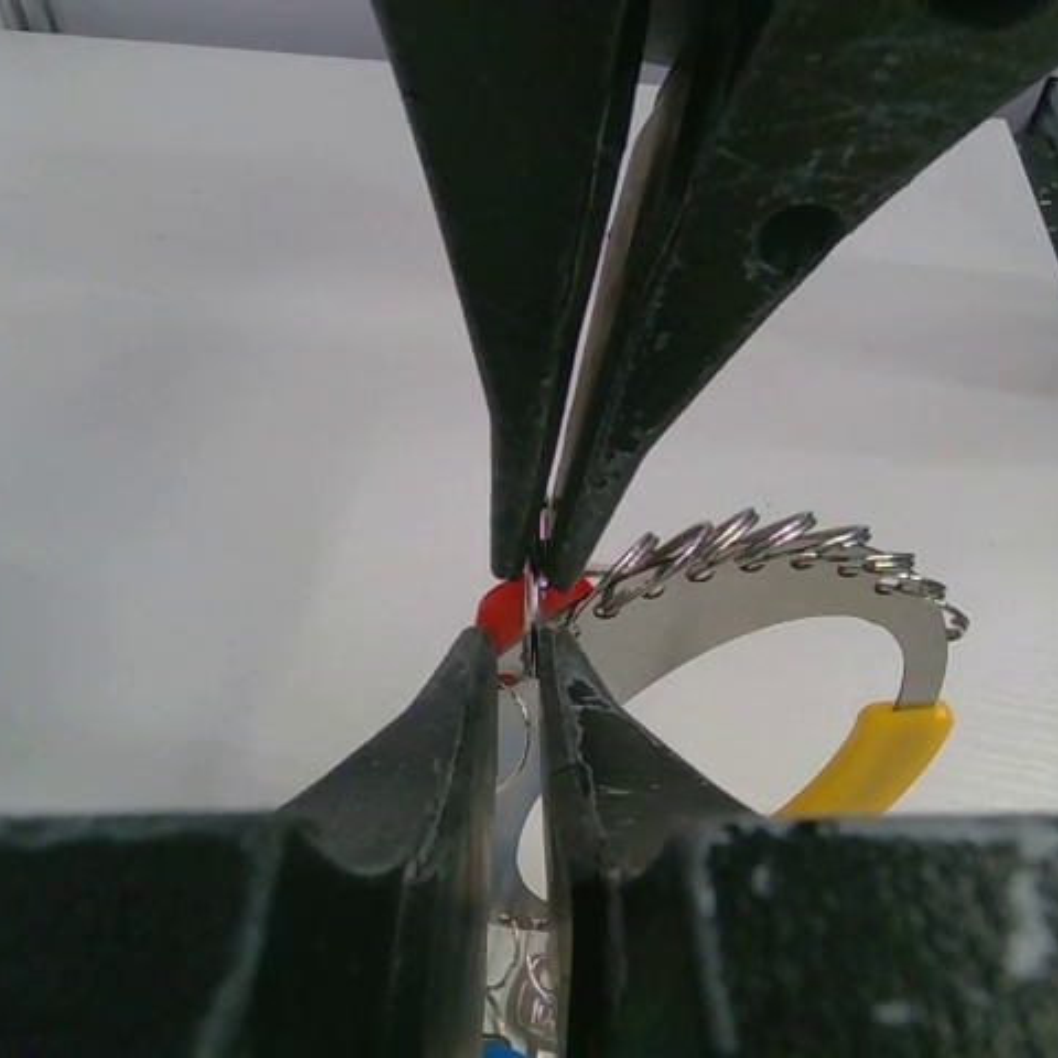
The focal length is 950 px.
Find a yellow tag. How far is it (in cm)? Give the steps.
Location: (882, 759)
Edge pixels: (842, 744), (903, 795)
Apparent span = sqrt((903 - 842)**2 + (795 - 744)**2) = 80 px
Actual span ~ 1.5 cm
Distance = focal length * actual span / apparent span = 950 * 1.5 / 80 = 17.8 cm
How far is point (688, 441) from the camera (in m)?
0.37
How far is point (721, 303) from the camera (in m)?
0.10
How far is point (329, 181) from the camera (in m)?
0.52
